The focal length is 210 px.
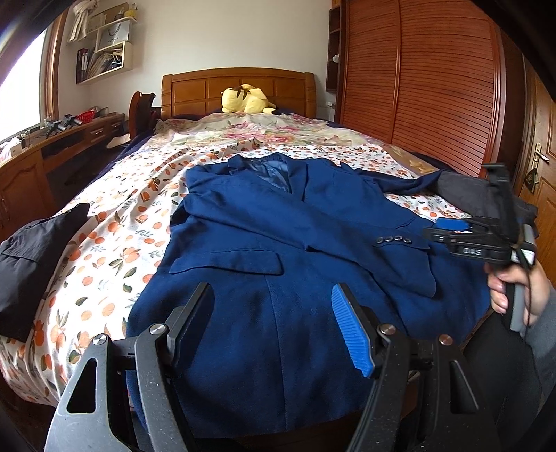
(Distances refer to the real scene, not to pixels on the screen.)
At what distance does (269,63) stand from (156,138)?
1.355 metres

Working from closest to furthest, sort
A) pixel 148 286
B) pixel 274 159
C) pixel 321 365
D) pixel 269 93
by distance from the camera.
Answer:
pixel 321 365 < pixel 148 286 < pixel 274 159 < pixel 269 93

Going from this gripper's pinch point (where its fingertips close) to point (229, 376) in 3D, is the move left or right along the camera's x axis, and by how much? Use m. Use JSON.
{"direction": "left", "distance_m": 0.033}

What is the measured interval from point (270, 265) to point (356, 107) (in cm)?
166.2

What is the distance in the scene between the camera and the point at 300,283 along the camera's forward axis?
0.698 ft

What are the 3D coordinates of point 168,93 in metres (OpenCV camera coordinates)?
(-0.919, -1.240, 1.430)

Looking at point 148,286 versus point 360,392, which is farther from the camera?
point 148,286

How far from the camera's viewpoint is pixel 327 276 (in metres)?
0.224

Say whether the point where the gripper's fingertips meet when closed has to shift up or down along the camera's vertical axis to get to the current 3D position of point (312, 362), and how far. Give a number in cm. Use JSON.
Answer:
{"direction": "down", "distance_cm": 7.0}

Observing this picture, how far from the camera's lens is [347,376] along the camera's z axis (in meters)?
0.143

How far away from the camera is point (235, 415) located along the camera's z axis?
0.385ft

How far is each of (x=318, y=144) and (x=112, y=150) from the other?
1.360 meters

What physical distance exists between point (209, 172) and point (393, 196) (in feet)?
1.544

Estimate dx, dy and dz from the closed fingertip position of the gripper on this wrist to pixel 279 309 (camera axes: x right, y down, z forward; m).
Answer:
(0.006, 0.033, 0.054)

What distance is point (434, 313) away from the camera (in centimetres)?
18.1

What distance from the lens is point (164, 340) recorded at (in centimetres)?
6.7

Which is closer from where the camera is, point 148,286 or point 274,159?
point 148,286

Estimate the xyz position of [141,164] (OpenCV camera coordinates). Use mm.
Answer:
(-478, -252, 647)

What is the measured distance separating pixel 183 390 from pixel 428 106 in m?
1.330

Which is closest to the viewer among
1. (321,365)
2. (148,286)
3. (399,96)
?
(321,365)

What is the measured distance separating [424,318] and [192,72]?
2.139 metres

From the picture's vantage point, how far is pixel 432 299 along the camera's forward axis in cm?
19.7

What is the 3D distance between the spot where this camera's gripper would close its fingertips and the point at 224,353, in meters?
0.074

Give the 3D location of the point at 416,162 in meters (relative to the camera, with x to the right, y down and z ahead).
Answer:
(0.603, -0.296, 0.713)

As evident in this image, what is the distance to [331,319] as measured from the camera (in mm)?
177

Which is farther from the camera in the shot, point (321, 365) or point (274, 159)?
point (274, 159)

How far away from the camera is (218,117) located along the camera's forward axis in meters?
1.393
